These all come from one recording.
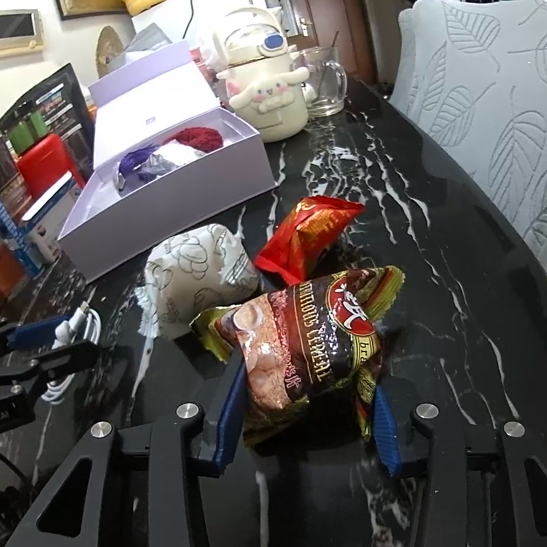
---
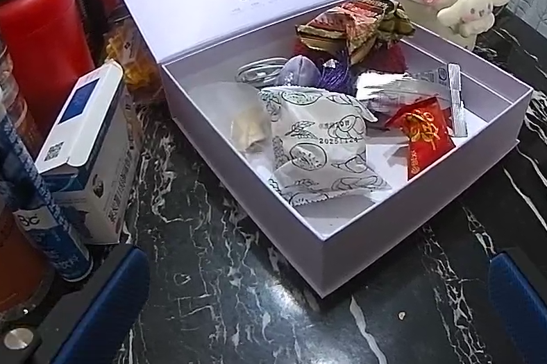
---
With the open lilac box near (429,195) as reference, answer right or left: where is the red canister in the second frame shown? left
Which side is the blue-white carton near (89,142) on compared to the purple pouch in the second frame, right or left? left
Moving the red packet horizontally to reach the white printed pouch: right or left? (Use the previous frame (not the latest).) left
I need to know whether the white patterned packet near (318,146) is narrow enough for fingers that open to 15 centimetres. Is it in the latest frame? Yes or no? yes
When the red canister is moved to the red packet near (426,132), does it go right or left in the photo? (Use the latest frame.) right
